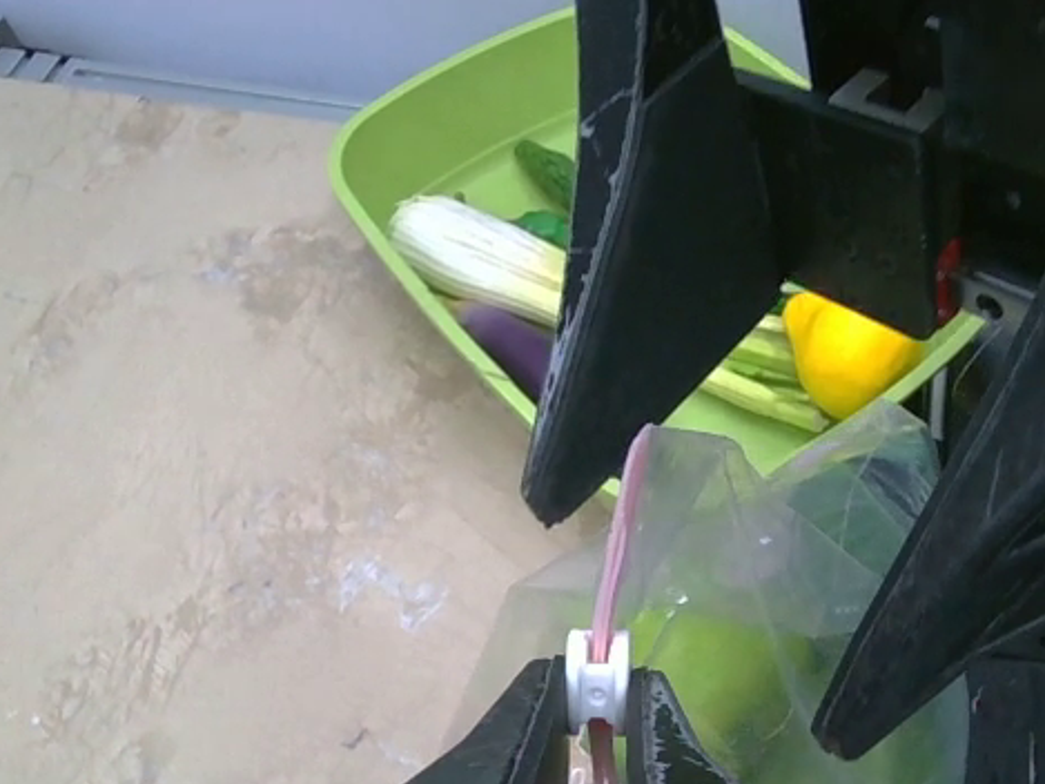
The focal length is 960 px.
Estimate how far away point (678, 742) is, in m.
0.109
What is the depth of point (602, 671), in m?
0.136
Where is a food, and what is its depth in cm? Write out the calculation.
Position in the image: (854, 355)
Endpoints: (786, 335), (890, 387)
Apparent span = sqrt((890 - 786)^2 + (387 - 335)^2) = 116 px
Actual span: about 6.4 cm
Distance from the camera = focal length * actual span / apparent span = 960 * 6.4 / 116 = 53.0 cm
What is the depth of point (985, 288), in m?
0.178
